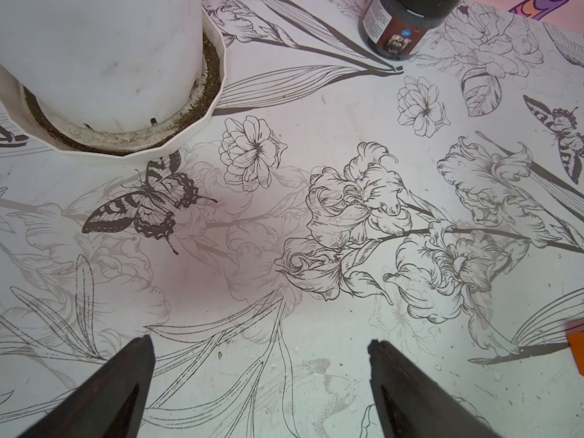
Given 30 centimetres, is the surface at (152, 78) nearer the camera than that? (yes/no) yes
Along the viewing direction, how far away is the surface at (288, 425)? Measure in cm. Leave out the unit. 16.0
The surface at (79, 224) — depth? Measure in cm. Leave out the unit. 15.4
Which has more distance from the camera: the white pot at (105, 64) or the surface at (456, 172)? surface at (456, 172)
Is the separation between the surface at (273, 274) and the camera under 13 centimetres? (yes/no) no
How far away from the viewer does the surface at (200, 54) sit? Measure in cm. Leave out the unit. 18.5
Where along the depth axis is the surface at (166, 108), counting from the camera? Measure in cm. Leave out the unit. 17.3
